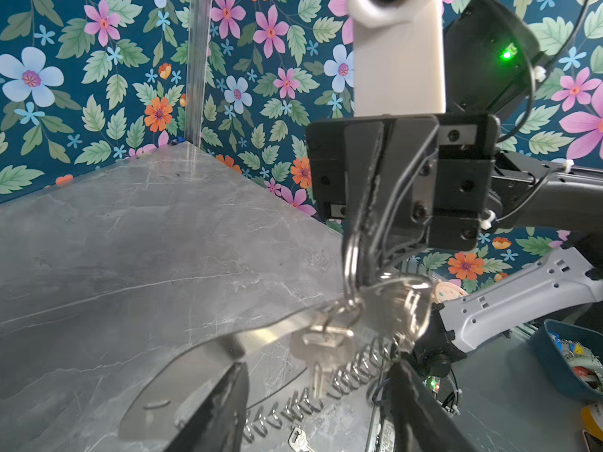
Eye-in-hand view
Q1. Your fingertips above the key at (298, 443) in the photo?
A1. Yes.

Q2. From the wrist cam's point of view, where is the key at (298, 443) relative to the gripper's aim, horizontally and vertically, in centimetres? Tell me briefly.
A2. Shift it 2.9 centimeters left and 33.9 centimeters down.

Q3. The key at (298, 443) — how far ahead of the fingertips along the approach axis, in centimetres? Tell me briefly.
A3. About 14.6 centimeters, forward only.

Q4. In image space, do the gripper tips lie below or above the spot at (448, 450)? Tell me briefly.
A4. The gripper tips appear above the spot at (448, 450) in the image.

